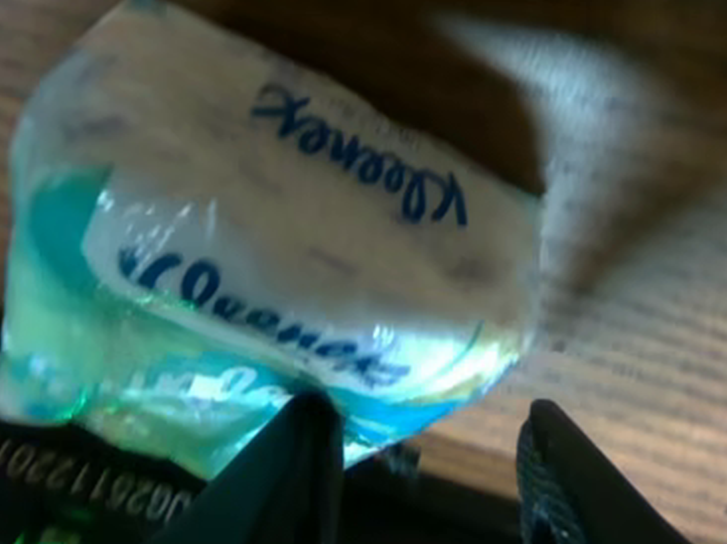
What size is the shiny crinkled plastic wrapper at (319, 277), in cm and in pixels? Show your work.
Actual span ≈ 6.0 cm
Edges: (12, 189), (527, 337)
Span in pixels = √((527 - 12)² + (337 - 189)²) = 536 px
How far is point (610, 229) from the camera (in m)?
0.083
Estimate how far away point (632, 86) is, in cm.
6.8
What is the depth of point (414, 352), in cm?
6.9
